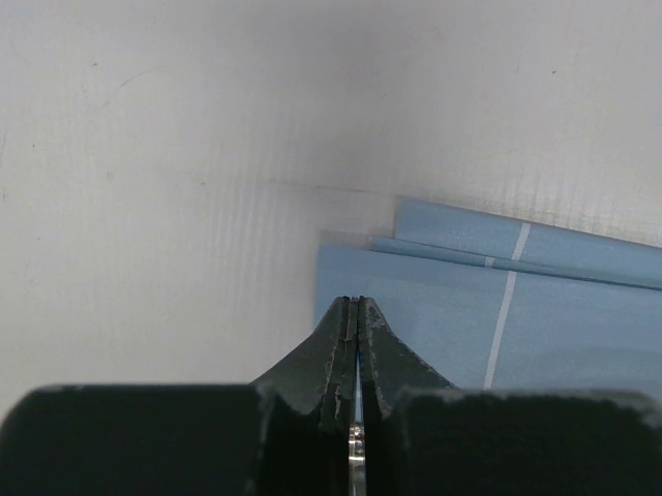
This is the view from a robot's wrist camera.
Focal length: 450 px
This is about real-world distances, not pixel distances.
The spot at (392, 260) lies at a distance from the spot at (125, 185) of about 4.5 in.
The spot at (4, 23) has a depth from the camera of 7.4 in.
Measured in 3D, the distance from the spot at (131, 146) to the spot at (4, 23) is 2.8 in.
The photo places the spot at (125, 185) at a depth of 7.6 in.
